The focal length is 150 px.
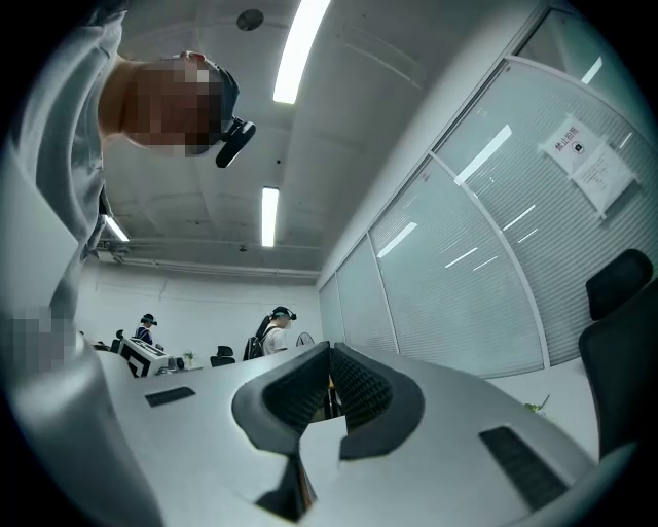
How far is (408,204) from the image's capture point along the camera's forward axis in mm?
1364

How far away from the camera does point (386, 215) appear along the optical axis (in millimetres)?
1685

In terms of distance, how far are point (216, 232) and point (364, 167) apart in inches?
148.81

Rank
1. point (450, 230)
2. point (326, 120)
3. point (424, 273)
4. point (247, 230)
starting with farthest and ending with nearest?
point (247, 230) → point (326, 120) → point (424, 273) → point (450, 230)

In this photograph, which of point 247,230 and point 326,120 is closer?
point 326,120

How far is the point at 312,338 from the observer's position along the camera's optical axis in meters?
3.391

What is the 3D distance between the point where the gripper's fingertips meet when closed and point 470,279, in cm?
116.2

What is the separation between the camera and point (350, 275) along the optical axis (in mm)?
2437

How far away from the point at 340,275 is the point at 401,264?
1440 mm

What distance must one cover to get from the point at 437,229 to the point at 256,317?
3.778m

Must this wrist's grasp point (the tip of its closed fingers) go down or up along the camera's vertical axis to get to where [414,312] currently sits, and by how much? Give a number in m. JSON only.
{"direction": "down", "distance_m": 0.358}

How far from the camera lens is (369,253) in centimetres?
196.6

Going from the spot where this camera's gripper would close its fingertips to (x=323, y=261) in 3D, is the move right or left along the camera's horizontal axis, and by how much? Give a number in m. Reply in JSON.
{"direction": "left", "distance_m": 0.171}

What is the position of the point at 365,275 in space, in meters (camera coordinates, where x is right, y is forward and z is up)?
(0.458, 2.020, -0.132)

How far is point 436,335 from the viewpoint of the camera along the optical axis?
1.000 meters

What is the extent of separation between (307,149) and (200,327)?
168.50 inches

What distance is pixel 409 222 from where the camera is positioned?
135.5cm

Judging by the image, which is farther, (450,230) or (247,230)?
(247,230)

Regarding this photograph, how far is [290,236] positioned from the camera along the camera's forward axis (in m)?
3.788

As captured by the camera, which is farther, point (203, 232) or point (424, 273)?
point (203, 232)

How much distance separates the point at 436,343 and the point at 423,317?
0.769 ft

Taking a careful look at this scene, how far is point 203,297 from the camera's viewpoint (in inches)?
123.55

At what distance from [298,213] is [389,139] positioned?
7.377 ft

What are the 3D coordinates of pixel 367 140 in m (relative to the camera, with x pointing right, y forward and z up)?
(0.586, 2.059, 1.997)

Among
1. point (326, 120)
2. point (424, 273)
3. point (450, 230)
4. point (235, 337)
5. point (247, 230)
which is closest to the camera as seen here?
point (450, 230)

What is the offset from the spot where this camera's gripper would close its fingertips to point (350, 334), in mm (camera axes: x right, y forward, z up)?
(307, 2198, -1020)

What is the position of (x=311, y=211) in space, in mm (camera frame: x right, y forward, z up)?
(-427, 3231, 1161)
